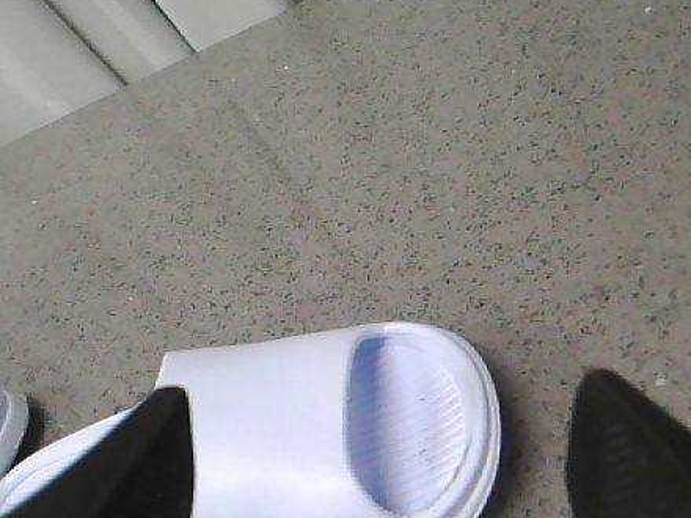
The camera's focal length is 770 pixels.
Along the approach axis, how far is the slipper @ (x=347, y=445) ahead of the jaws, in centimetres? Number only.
11.6

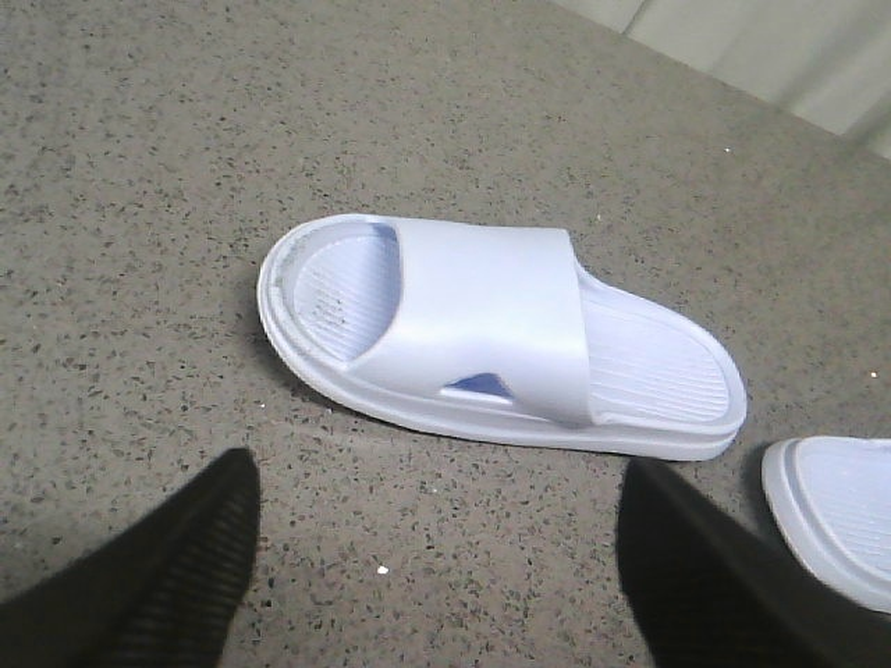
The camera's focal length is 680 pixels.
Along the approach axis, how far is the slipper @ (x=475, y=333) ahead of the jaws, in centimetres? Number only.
14.1

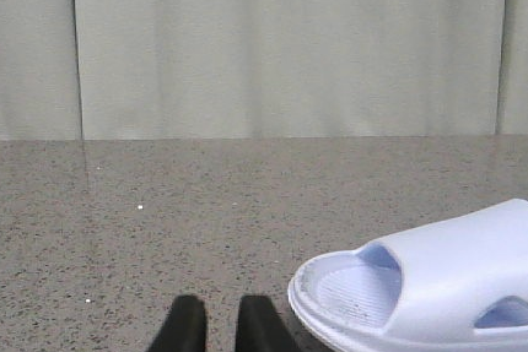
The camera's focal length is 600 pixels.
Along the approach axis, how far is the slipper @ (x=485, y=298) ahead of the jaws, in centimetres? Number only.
12.0

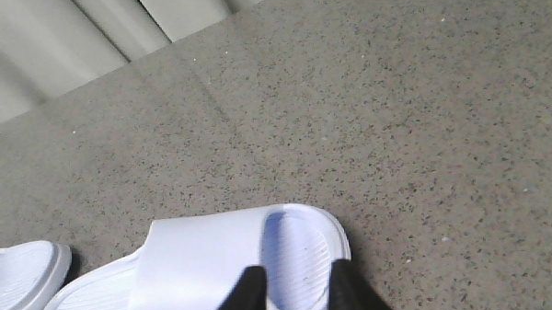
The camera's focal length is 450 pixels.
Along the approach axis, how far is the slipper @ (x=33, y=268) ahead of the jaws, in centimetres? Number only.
23.6

